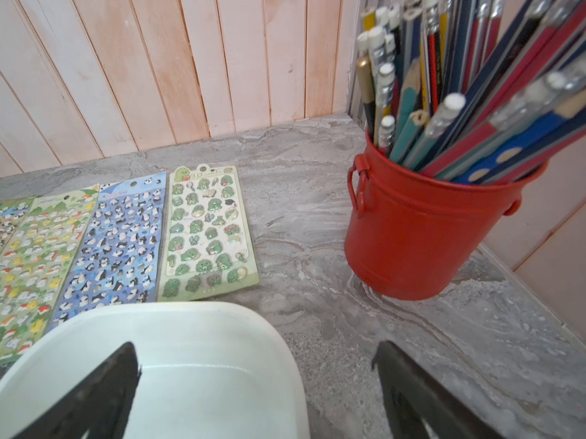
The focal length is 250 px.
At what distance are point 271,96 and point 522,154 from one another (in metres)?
0.38

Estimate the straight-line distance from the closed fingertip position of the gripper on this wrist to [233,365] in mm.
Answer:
109

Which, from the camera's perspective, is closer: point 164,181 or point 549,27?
point 549,27

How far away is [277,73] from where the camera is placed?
41.4 cm

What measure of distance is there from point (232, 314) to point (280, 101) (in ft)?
1.28

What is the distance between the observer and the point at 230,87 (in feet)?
1.33

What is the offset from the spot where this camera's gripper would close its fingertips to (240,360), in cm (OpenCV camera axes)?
(-2.7, 4.7, 8.3)

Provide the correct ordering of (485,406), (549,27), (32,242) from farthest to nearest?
(32,242) → (485,406) → (549,27)

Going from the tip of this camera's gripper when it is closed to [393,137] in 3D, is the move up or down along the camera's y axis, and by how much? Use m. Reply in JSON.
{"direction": "up", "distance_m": 0.094}

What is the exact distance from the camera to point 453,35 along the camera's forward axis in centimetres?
16.5

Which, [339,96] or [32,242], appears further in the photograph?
[339,96]

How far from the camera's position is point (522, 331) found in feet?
0.69

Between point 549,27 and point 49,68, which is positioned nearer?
point 549,27

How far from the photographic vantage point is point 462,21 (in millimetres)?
160

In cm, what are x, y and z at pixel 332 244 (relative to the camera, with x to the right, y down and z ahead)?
(3.8, 2.4, 26.5)

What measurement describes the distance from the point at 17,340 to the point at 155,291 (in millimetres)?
123

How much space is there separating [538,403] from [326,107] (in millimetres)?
432

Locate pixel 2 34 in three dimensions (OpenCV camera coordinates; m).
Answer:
(-0.394, -0.235, 0.278)

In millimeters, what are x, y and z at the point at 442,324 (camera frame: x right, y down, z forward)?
(115, 77, 213)

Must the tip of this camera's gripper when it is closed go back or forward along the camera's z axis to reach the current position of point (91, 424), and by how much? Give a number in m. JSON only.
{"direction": "back", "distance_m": 0.032}

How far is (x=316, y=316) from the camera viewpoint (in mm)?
213

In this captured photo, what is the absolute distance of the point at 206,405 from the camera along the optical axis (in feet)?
0.56

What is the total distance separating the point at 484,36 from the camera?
163 mm

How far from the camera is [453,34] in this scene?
0.541 ft

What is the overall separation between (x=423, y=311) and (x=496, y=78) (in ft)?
0.52

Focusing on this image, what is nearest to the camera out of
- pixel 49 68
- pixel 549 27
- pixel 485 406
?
pixel 549 27

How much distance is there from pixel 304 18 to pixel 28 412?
496mm
